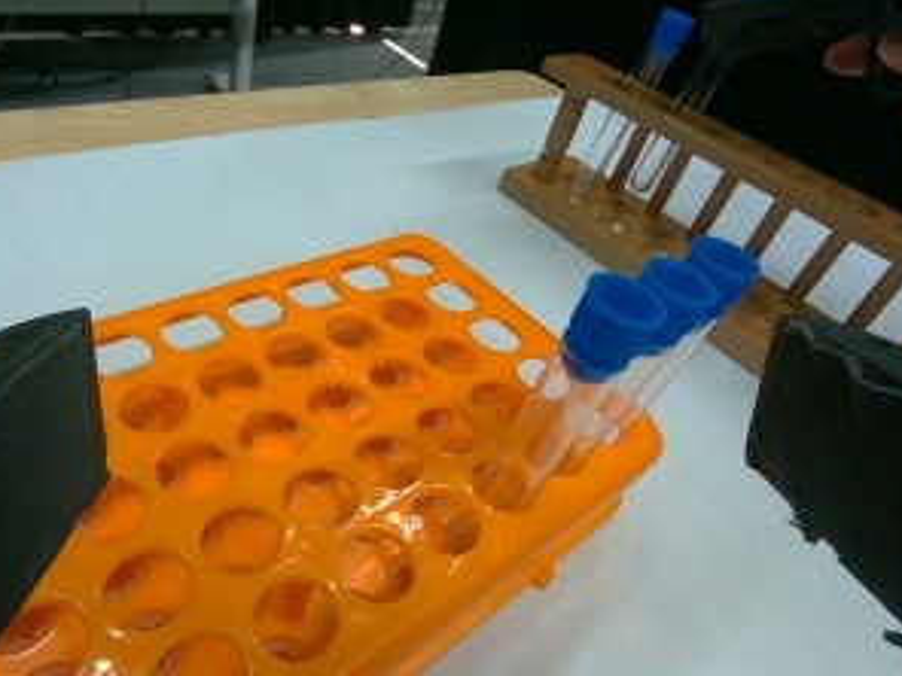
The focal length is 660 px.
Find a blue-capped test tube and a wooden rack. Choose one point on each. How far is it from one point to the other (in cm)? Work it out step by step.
Blue-capped test tube: at (617, 318), depth: about 12.6 cm
Wooden rack: at (617, 223), depth: about 38.5 cm
Difference in the image plane: about 11.3 cm
Depth difference = 38.5 - 12.6 = 25.9 cm
Distance = sqrt(difference in the image plane^2 + depth difference^2) = sqrt(11.3^2 + 25.9^2) = 28.3 cm
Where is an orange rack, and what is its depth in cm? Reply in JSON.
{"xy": [287, 546], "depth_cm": 15.2}
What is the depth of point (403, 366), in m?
0.209
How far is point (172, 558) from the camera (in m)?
0.147
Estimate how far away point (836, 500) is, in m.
0.073
